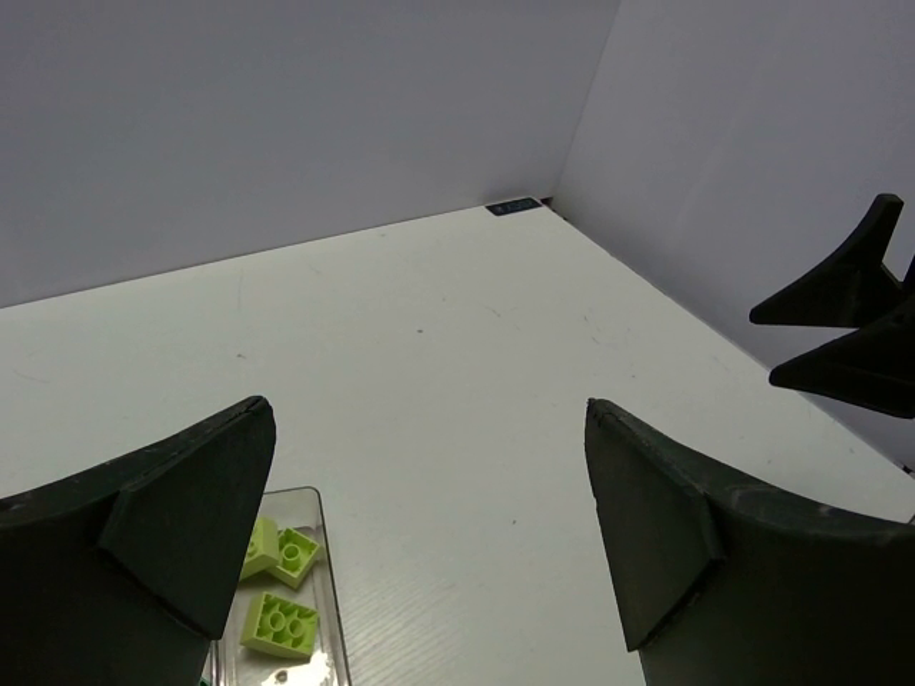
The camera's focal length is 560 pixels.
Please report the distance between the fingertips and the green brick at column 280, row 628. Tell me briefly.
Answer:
I'd put it at 320 mm.
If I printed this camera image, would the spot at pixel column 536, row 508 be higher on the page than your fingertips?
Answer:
No.
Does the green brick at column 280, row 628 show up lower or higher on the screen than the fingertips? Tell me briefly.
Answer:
In the photo, the green brick at column 280, row 628 appears lower than the fingertips.
